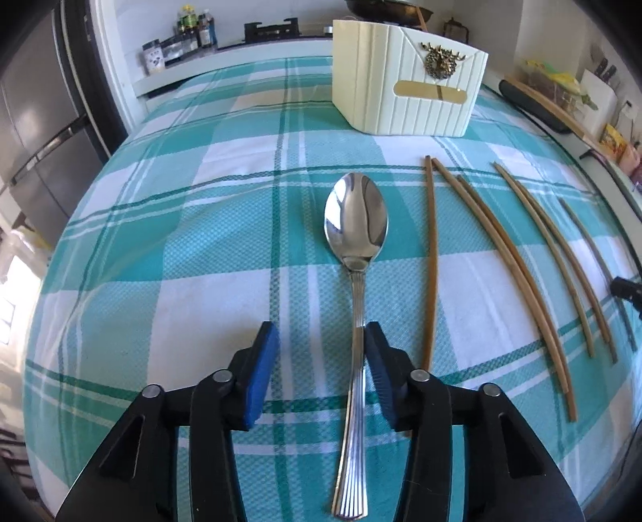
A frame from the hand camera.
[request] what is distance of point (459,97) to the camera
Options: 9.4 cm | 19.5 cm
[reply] 19.5 cm
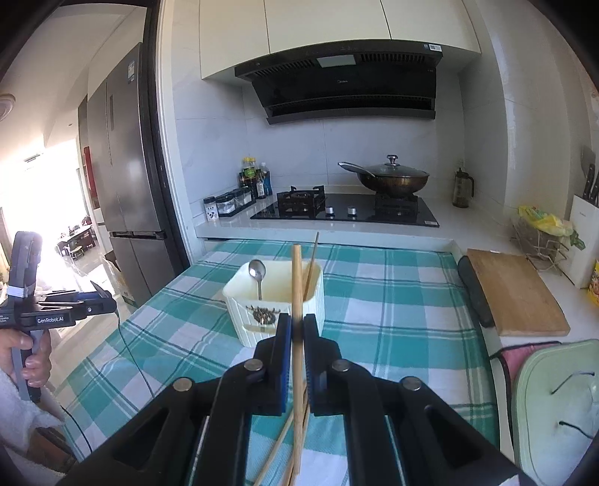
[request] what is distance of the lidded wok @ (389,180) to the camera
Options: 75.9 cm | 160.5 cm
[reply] 75.9 cm
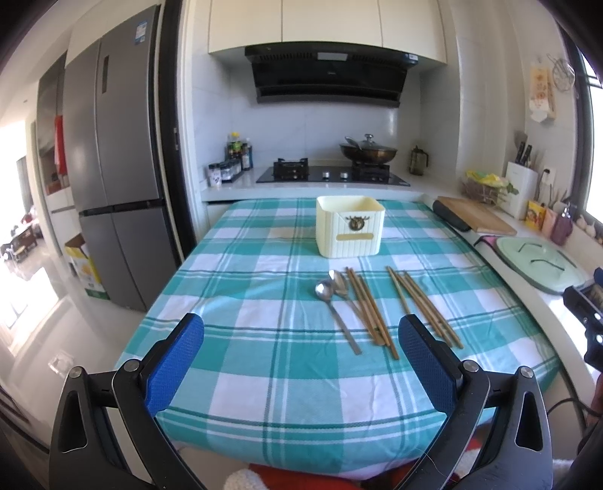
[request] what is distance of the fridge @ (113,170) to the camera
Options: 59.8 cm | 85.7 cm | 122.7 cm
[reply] 85.7 cm
